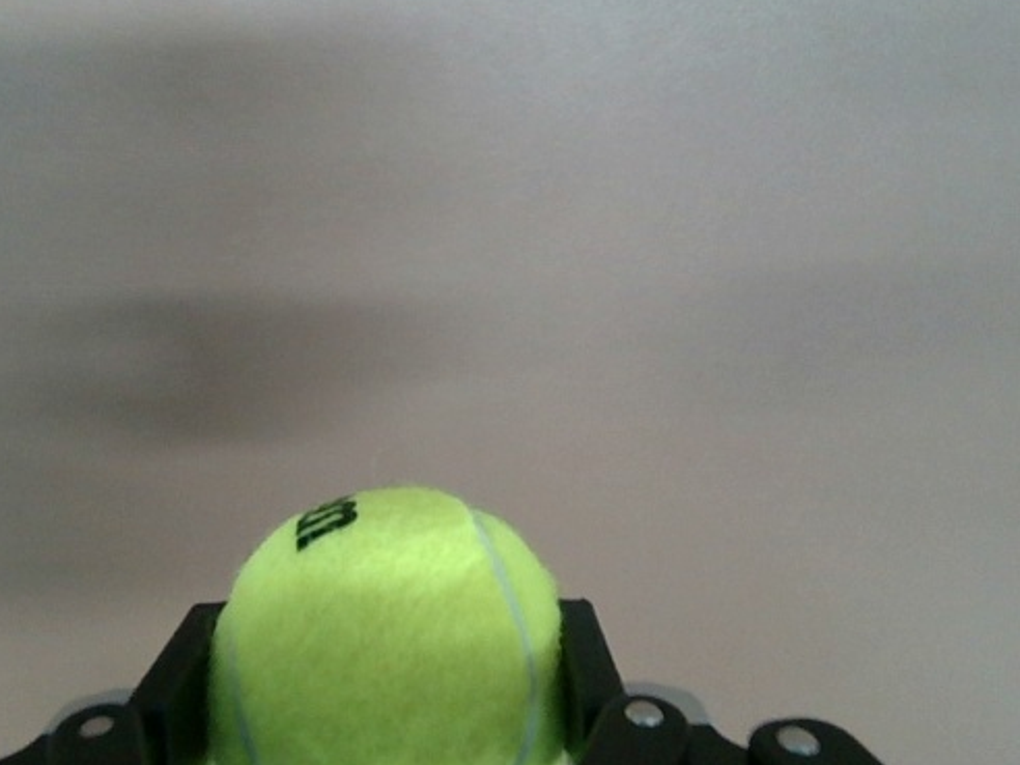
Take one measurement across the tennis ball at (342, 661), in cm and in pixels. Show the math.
Physical size ≈ 5.7 cm
Opposite edges: (212, 661), (558, 661)
Apparent size = 558 − 212 = 346 px
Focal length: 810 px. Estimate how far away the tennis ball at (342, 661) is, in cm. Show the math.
Depth = focal length × physical size ÷ apparent size = 810 × 5.7 ÷ 346 = 13.3 cm
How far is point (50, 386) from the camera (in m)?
0.34
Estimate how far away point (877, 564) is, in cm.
40.4
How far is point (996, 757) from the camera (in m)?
0.47
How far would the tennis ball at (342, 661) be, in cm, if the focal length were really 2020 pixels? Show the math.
Depth = focal length × physical size ÷ apparent size = 2020 × 5.7 ÷ 346 = 33.3 cm
